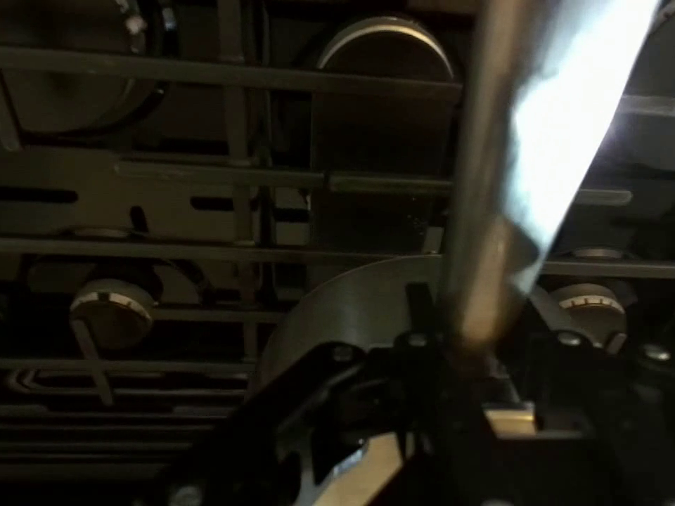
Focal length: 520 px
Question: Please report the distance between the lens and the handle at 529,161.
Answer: About 100 mm from the camera.

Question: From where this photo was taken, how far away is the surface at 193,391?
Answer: Approximately 387 mm.

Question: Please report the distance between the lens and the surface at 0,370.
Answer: Around 372 mm.

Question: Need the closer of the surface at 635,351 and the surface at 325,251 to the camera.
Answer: The surface at 635,351 is in front.

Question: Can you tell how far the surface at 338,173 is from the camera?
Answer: 262 mm from the camera.

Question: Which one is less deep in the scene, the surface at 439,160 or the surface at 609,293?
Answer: The surface at 439,160 sits closer.

